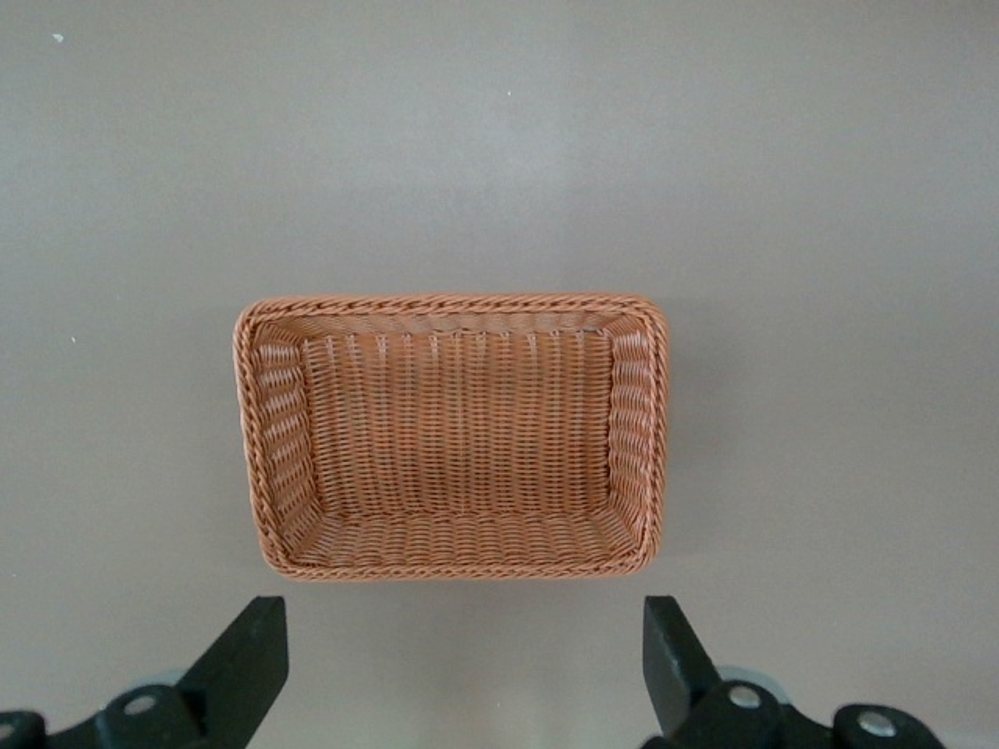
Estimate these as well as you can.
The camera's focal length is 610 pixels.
The true width of the brown basket is 0.239 metres.
